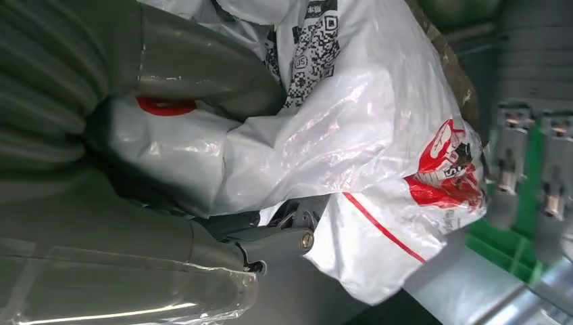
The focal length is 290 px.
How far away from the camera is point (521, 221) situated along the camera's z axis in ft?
1.27

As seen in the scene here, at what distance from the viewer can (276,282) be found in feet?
0.88

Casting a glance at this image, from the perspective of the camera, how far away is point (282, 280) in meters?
0.27

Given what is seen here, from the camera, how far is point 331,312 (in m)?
0.33

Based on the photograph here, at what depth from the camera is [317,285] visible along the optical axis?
0.990 feet

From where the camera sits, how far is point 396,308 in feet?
1.14

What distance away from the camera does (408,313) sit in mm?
342
